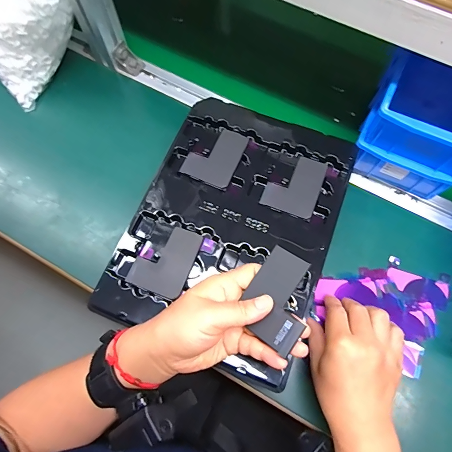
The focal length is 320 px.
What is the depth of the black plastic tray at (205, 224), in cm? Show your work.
Endpoints: (212, 97), (138, 324)
True size: about 26.7 cm
Size in pixels = sqrt((212 - 138)^2 + (324 - 97)^2) = 239 px
Depth = focal length * true size / size in pixels = 320 * 26.7 / 239 = 35.7 cm
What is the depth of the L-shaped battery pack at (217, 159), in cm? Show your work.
Endpoints: (226, 129), (201, 181)
True size: about 7.0 cm
Size in pixels = sqrt((226 - 201)^2 + (181 - 129)^2) = 58 px
Depth = focal length * true size / size in pixels = 320 * 7.0 / 58 = 38.6 cm
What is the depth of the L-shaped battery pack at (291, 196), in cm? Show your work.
Endpoints: (303, 157), (284, 212)
True size: about 6.9 cm
Size in pixels = sqrt((303 - 284)^2 + (212 - 157)^2) = 58 px
Depth = focal length * true size / size in pixels = 320 * 6.9 / 58 = 38.1 cm
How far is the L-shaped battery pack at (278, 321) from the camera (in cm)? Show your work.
Endpoints: (305, 260), (256, 338)
True size: about 7.9 cm
Size in pixels = sqrt((305 - 256)^2 + (338 - 260)^2) = 92 px
Depth = focal length * true size / size in pixels = 320 * 7.9 / 92 = 27.5 cm
